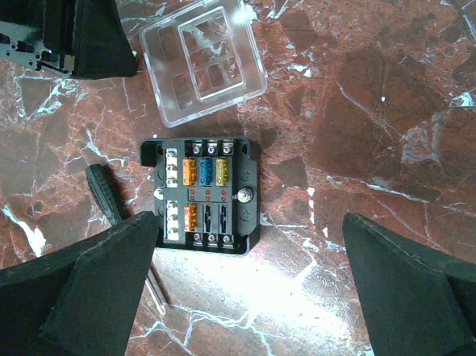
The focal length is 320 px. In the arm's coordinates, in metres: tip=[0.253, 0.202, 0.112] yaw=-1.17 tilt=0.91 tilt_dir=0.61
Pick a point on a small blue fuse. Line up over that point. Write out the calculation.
Small blue fuse: pixel (205, 164)
Spot straight below the gripper: (278, 203)
Gap right in the picture ~ -0.046 m
Gap up in the picture ~ 0.029 m
Picture right, in the arm's axes = (cos(yaw), sin(yaw)) = (cos(-1.17), sin(-1.17)) = (0.390, -0.921)
Picture up, in the arm's axes = (-sin(yaw), cos(yaw)) = (0.921, 0.390)
Move = gap right * picture right + gap up * picture up = -0.046 * (0.390, -0.921) + 0.029 * (0.921, 0.390) = (0.009, 0.054) m
New position = tip + move = (0.253, 0.202) + (0.009, 0.054) = (0.262, 0.256) m
Distance to move = sqrt(0.009**2 + 0.054**2) = 0.055 m
Lined up before the move (within 0.02 m)? 0.055 >= 0.02, so no
